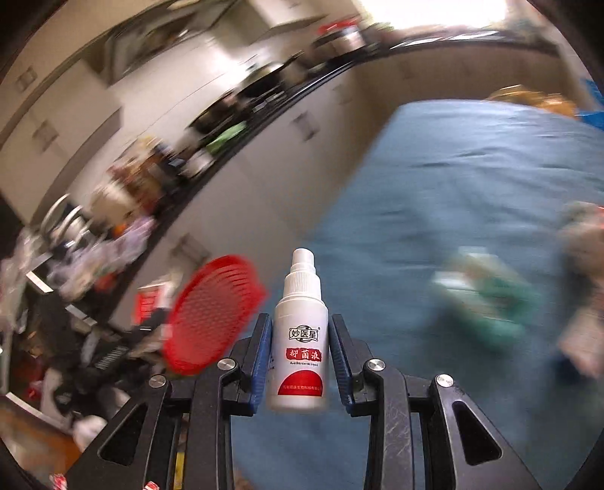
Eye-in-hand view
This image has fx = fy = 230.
Prompt: In the actual world, the surface at (x=481, y=339) is how far from the surface at (x=265, y=444)?
A: 4 inches
B: 2 inches
C: 8 inches
Response: C

Prompt: In the actual world, the surface at (x=407, y=323) is how far from the surface at (x=168, y=155)?
A: 38 inches
B: 162 inches
C: 19 inches
D: 79 inches
Response: A

Prompt: In the actual world, the surface at (x=256, y=362) is how far from the surface at (x=364, y=140)?
A: 94 inches
B: 61 inches
Response: B

Prompt: Depth of the surface at (x=168, y=155) from the viewer?
A: 8 inches
B: 30 inches
C: 15 inches
D: 58 inches
Response: B

Prompt: For this image, determine the depth of the surface at (x=265, y=444).
A: 6 inches
B: 2 inches
C: 3 inches
D: 12 inches
Response: A

Prompt: For the surface at (x=364, y=140) and the surface at (x=407, y=323), which is farther from the camera?
A: the surface at (x=407, y=323)
B: the surface at (x=364, y=140)
Response: B

